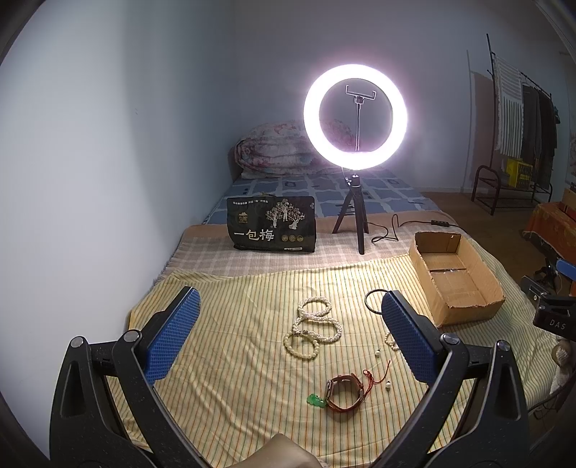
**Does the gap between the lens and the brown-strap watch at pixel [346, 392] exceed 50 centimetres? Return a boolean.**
false

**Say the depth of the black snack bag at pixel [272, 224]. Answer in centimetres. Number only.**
57.7

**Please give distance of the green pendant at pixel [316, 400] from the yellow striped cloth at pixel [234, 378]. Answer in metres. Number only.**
0.132

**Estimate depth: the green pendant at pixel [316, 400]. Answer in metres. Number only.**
0.249

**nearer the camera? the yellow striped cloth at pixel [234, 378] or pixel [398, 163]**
yellow striped cloth at pixel [234, 378]

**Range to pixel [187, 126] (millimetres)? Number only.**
703

